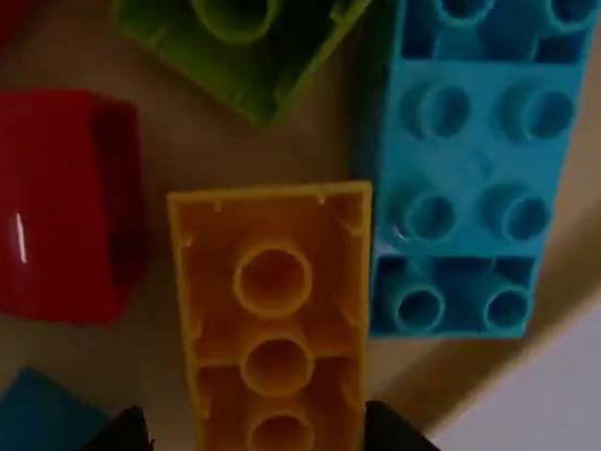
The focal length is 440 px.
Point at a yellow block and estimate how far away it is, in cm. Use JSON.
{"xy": [271, 260], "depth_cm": 7.0}
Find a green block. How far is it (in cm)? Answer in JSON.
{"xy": [251, 52], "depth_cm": 7.3}
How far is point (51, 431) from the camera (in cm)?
9.3
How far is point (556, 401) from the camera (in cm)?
11.4
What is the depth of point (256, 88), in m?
0.074
